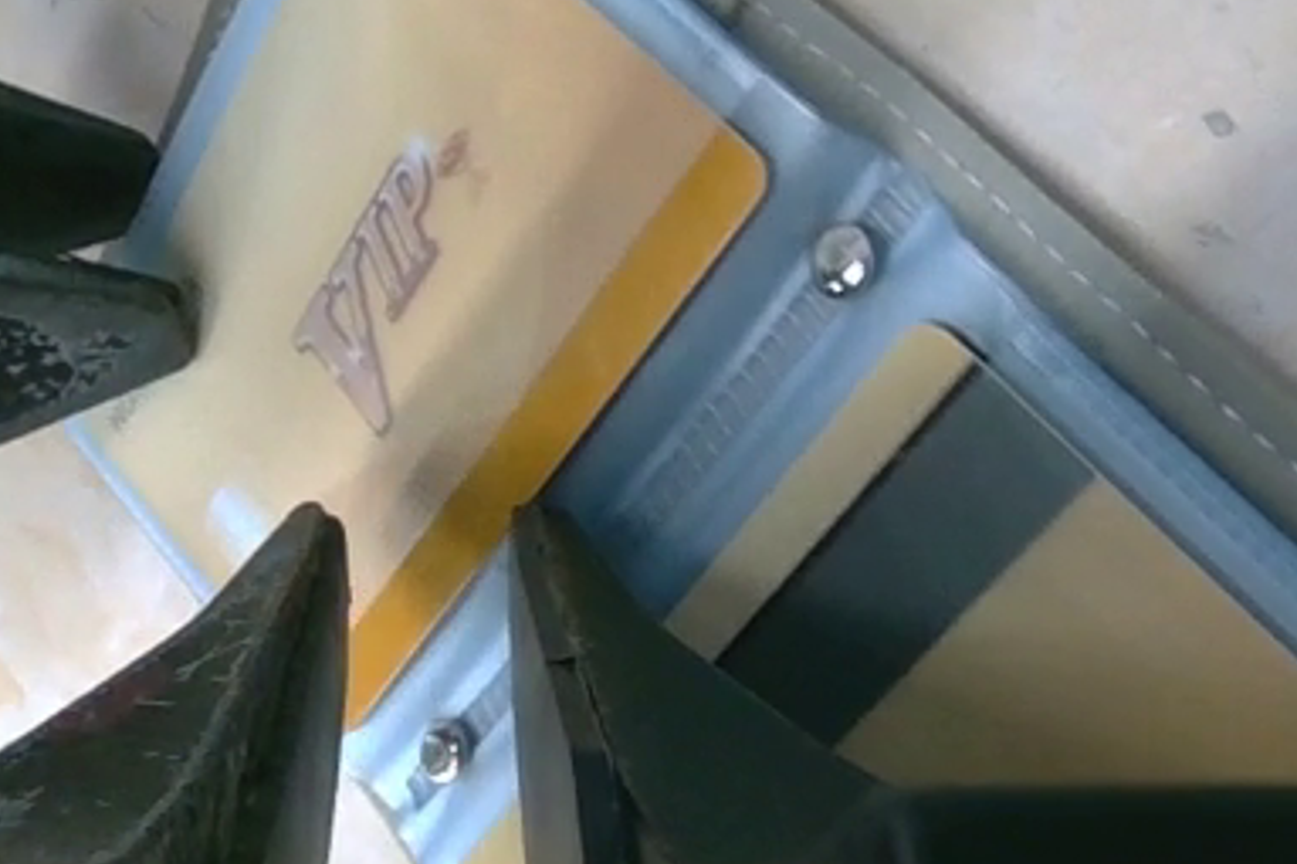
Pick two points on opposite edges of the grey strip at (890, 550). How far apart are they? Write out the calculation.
True size ≈ 1.2 cm
Endpoints: (848, 513), (959, 612)
Size in the image = √((959 - 848)² + (612 - 513)²) = 149 px
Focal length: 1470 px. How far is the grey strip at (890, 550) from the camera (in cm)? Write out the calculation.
Distance = focal length · true size / size in the image = 1470 · 1.2 / 149 = 11.8 cm
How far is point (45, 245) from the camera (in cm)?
18.2
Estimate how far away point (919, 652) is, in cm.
12.5
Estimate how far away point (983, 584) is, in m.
0.12
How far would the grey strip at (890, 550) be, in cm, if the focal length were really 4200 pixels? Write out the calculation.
Distance = focal length · true size / size in the image = 4200 · 1.2 / 149 = 33.8 cm
